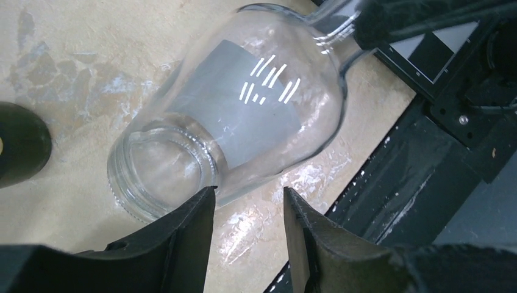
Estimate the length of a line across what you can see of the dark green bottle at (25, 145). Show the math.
Actual span: about 6.1 cm
Edges: (25, 108), (25, 179)
Span in pixels = 179 - 108 = 71 px
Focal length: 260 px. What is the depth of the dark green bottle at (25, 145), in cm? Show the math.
Depth = focal length * actual span / span in pixels = 260 * 6.1 / 71 = 22.3 cm
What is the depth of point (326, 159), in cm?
26.9
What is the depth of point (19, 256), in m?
0.033
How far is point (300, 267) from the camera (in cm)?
9.0
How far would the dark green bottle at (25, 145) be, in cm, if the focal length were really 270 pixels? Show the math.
Depth = focal length * actual span / span in pixels = 270 * 6.1 / 71 = 23.2 cm
